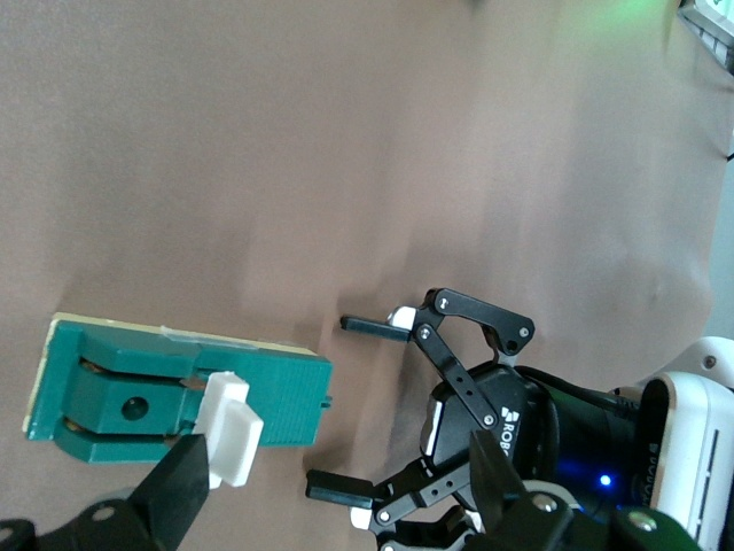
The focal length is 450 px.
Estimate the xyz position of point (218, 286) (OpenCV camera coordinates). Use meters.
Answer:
(-0.073, 0.004, 0.215)

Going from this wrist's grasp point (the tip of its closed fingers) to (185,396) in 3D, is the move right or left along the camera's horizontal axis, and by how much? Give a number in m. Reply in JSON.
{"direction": "left", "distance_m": 0.059}

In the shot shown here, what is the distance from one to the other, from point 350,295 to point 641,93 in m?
0.369

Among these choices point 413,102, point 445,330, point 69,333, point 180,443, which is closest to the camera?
point 180,443

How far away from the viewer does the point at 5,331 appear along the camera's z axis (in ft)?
0.558

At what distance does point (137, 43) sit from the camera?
18.5 centimetres

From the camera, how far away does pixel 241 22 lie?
0.681 feet

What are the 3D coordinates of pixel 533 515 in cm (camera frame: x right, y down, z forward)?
(3.7, 5.4, 9.9)

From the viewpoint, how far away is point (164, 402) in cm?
16.2

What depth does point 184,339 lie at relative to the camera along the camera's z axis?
18.9cm

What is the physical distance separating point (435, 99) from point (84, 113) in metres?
0.192

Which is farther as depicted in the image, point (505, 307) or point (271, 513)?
point (505, 307)

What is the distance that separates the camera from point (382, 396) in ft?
0.921

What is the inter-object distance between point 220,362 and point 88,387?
0.047 meters

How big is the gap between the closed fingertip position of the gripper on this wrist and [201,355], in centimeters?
6.5

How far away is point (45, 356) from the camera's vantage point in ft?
0.571

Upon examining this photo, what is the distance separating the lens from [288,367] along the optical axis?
0.205 meters

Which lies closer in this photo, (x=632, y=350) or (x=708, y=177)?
(x=632, y=350)

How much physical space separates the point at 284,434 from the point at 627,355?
15.88 inches

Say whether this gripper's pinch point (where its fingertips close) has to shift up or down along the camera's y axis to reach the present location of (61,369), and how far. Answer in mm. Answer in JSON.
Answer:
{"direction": "up", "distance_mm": 27}

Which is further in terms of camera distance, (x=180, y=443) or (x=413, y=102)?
(x=413, y=102)

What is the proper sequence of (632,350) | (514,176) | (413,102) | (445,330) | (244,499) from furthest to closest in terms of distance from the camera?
(632,350)
(514,176)
(445,330)
(413,102)
(244,499)

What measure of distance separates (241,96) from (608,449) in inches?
9.49

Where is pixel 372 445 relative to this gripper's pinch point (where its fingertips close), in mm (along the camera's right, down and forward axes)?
(12, 47, 116)

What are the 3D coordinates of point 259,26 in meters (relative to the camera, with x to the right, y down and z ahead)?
(-0.053, -0.121, 0.213)

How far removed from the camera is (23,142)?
0.167 m

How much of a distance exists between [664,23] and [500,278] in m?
0.330
